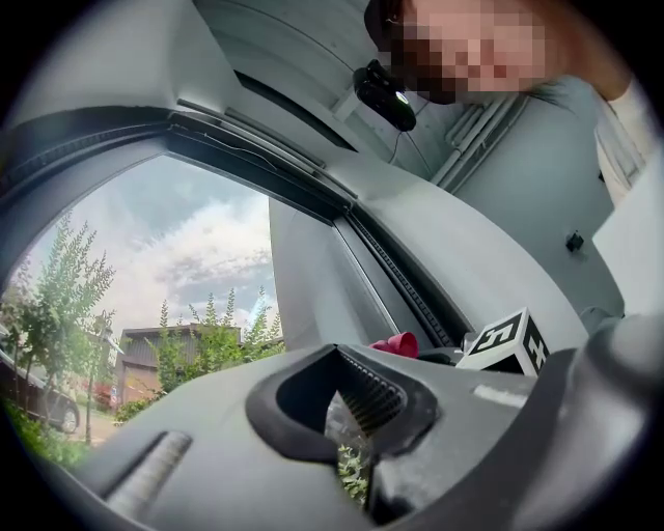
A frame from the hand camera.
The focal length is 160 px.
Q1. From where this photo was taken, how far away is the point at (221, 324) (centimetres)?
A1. I'd estimate 190 cm.

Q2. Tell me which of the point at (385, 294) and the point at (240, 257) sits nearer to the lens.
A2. The point at (385, 294) is in front.

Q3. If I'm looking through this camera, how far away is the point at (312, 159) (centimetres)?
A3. About 100 cm.

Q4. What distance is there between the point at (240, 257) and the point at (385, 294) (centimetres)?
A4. They're about 228 cm apart.

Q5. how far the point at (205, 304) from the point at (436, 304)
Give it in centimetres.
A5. ~256 cm

